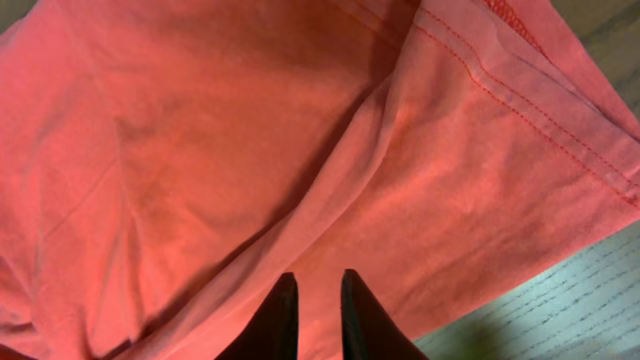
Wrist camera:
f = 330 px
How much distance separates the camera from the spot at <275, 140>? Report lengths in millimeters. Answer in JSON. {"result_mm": 184}
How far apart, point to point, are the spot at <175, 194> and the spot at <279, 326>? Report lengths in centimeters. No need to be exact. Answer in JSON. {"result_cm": 17}
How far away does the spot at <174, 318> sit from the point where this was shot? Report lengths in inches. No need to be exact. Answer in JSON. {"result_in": 10}
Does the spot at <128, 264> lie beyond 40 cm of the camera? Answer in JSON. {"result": false}
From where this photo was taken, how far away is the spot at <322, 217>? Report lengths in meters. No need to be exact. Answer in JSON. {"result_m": 0.19}
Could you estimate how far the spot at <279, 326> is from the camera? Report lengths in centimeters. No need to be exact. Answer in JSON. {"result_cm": 6}
